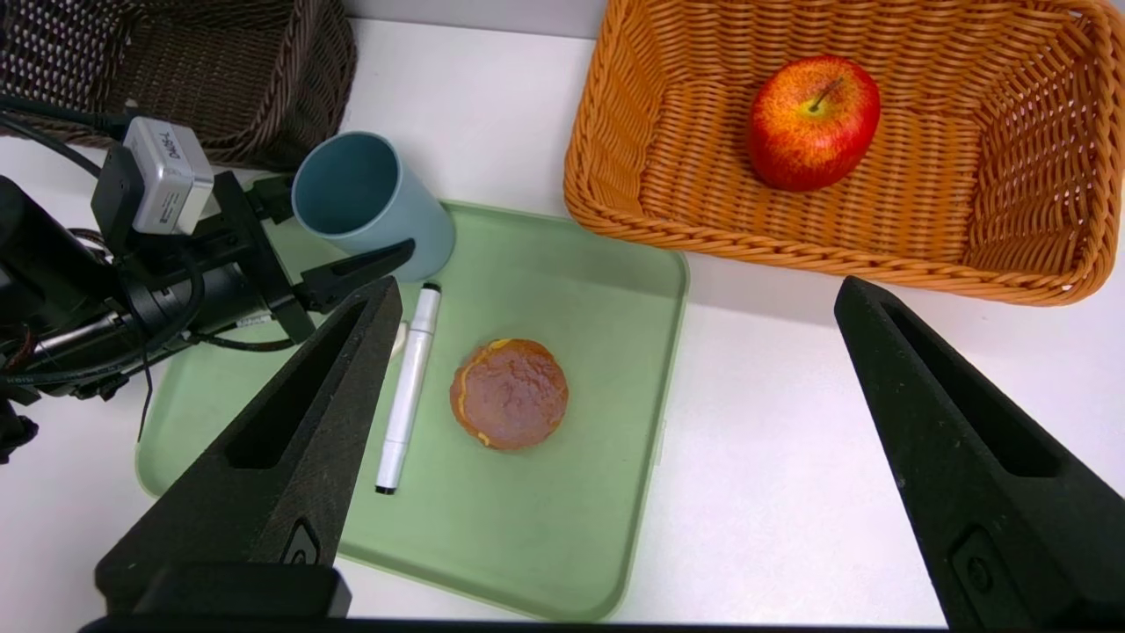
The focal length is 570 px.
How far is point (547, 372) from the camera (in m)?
0.37
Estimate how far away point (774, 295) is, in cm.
40.3
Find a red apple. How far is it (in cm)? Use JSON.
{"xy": [814, 112], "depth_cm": 34.4}
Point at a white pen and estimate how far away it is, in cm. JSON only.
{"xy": [419, 337], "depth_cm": 41.9}
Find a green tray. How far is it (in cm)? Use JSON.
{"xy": [505, 526], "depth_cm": 38.8}
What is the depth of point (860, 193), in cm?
39.6
